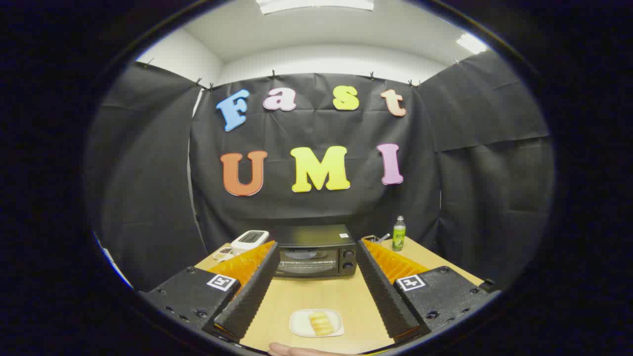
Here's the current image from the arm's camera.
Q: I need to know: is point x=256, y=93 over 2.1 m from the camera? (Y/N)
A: N.
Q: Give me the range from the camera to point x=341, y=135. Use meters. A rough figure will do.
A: 1.05 m.
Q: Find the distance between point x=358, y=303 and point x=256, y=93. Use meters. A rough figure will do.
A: 1.54 m.
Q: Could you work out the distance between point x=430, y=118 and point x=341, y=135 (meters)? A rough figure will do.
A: 0.81 m.
